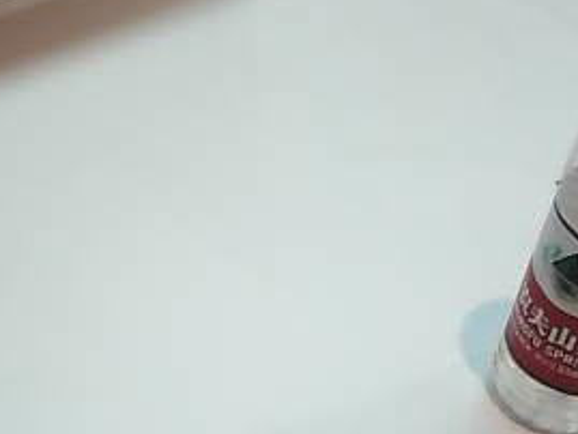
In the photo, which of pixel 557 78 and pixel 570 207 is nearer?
pixel 570 207

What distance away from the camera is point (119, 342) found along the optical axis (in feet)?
1.719

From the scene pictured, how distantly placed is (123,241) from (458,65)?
0.299 metres

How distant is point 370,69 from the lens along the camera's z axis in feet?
2.392

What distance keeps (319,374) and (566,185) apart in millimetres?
164

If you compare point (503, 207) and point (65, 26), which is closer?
point (503, 207)

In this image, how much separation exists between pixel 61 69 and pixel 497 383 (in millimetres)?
382

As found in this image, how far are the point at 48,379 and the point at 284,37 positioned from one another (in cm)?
35.6

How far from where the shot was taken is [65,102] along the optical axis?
676 millimetres

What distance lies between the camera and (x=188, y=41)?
74.0cm

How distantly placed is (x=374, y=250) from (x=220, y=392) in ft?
0.464

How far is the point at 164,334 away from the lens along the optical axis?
1.746 ft

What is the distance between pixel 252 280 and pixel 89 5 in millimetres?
318

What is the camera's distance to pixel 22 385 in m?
0.497

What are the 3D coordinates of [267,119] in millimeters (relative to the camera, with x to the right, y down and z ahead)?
(-15, -67, 680)

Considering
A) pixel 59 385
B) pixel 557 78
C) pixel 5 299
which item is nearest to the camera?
pixel 59 385

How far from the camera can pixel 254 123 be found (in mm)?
674

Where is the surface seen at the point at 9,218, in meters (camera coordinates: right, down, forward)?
(-0.172, 0.000, 0.588)

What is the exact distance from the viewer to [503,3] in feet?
2.643

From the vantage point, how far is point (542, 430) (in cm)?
50.8

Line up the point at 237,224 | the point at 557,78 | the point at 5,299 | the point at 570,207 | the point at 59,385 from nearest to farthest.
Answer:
1. the point at 570,207
2. the point at 59,385
3. the point at 5,299
4. the point at 237,224
5. the point at 557,78

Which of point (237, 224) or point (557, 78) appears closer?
point (237, 224)

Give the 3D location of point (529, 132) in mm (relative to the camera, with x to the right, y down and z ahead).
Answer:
(159, -56, 688)
